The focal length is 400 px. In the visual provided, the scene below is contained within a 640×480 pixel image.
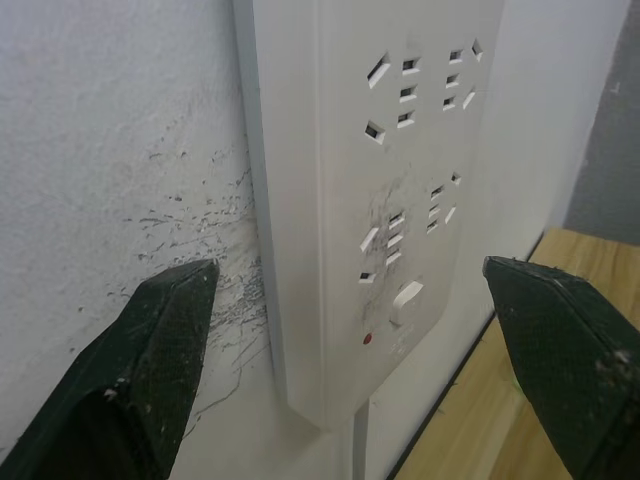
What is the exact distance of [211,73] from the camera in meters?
0.088

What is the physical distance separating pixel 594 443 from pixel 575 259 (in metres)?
0.527

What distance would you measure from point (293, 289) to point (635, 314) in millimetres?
459

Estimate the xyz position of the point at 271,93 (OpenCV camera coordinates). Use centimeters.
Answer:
(-0.9, -3.0, 8.3)

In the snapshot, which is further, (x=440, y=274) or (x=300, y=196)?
(x=440, y=274)

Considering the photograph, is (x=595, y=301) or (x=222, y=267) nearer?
(x=595, y=301)

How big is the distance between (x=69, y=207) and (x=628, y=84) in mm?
800

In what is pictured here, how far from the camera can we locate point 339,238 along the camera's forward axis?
0.315 ft

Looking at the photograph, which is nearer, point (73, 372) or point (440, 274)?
point (73, 372)

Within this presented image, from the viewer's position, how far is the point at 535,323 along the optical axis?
0.078m

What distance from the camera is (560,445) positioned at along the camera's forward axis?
0.070 metres

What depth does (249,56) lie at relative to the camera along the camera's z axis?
8.3 centimetres

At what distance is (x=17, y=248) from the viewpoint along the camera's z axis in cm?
7.1

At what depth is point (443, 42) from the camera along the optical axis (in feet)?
0.334

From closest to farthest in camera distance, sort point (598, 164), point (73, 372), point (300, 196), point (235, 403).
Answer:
point (73, 372), point (300, 196), point (235, 403), point (598, 164)

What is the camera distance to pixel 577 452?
66mm

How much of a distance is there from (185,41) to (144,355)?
62 mm

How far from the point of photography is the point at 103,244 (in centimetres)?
8.3

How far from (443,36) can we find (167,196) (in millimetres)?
79

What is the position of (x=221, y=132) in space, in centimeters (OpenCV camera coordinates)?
(-2.3, -2.5, 9.5)

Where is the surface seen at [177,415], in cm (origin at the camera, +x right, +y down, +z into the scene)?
(-2.5, 3.3, 7.2)

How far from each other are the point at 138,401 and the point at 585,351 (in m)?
0.073

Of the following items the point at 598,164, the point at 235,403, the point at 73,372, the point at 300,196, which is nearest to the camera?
the point at 73,372
